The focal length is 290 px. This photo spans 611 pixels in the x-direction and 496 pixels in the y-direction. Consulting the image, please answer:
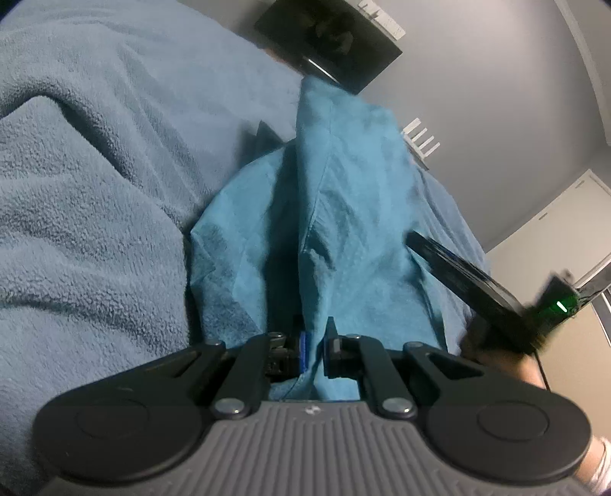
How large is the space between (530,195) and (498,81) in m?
1.219

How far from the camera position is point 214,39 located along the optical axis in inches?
20.43

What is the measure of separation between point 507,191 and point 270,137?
2536mm

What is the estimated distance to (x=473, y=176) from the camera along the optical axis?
6.563 feet

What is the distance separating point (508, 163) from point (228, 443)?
264.8 cm

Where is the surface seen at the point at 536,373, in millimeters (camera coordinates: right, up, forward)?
(237, -126, 204)

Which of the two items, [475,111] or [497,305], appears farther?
[475,111]

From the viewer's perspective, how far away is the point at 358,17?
1.170m

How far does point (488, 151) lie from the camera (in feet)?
6.041

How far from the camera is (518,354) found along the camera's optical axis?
210 millimetres

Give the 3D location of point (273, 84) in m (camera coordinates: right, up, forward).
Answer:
(-0.082, 0.391, 0.571)

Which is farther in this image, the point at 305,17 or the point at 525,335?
the point at 305,17

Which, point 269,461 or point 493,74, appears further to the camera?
point 493,74

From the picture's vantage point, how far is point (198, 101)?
31.3 cm

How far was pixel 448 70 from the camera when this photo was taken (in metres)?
1.467

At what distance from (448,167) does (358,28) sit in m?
1.253

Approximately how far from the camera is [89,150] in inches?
4.33
